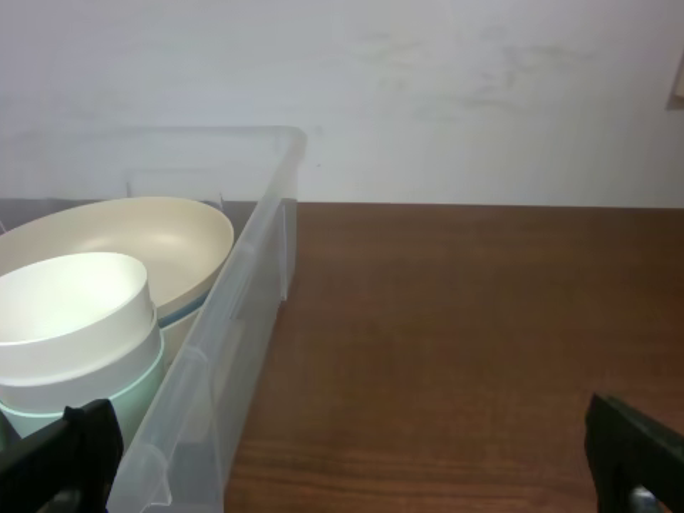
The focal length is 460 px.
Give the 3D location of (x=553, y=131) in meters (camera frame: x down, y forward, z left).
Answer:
(-0.153, 0.565, -0.260)

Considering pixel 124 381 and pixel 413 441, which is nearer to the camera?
pixel 124 381

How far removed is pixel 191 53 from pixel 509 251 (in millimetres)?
436

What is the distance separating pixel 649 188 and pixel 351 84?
404 millimetres

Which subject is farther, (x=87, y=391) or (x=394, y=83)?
(x=394, y=83)

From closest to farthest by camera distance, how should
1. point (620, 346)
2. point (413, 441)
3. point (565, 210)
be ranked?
point (413, 441) → point (620, 346) → point (565, 210)

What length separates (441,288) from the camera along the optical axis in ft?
1.454

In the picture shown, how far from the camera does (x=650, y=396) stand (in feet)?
1.056

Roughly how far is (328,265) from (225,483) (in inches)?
9.99

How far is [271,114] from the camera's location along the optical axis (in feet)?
1.899

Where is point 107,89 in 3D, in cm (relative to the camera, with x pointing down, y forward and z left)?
(-21.1, 57.6, 29.5)

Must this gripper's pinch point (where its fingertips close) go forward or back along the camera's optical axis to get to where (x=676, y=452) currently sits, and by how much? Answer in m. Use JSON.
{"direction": "back", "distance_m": 0.026}

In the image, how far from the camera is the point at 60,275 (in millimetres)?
267

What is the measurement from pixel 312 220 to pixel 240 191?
135 mm

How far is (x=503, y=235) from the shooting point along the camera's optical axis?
537 mm

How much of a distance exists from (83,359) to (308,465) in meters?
0.143

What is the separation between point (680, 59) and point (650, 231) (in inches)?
7.69

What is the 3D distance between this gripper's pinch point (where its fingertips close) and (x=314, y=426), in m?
0.223

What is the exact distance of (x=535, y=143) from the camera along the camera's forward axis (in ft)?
1.882

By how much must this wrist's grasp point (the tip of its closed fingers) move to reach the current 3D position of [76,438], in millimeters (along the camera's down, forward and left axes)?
(-2, -13, 47)

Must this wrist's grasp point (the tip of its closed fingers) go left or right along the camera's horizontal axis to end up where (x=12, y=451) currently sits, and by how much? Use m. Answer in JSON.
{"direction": "left", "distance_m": 0.051}

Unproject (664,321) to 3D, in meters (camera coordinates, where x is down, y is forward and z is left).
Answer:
(0.056, 0.395, -0.278)

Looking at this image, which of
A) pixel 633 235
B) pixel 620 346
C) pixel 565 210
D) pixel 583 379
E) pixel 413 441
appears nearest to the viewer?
pixel 413 441

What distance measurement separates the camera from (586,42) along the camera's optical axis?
1.687ft

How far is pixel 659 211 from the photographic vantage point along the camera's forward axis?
592mm

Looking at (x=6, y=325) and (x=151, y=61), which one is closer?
(x=6, y=325)

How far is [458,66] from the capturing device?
53.6 centimetres
